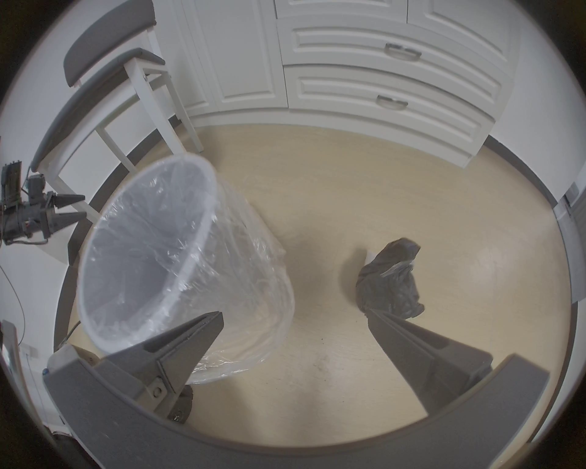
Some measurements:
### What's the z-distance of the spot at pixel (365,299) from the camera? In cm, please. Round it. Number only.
20

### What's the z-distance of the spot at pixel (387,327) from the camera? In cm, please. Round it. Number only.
7

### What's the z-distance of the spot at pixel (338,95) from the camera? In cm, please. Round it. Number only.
45

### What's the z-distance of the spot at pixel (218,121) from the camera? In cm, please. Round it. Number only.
73

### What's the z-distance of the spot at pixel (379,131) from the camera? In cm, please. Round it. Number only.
51

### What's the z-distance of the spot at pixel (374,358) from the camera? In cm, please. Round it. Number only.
23

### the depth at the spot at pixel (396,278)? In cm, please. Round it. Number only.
15

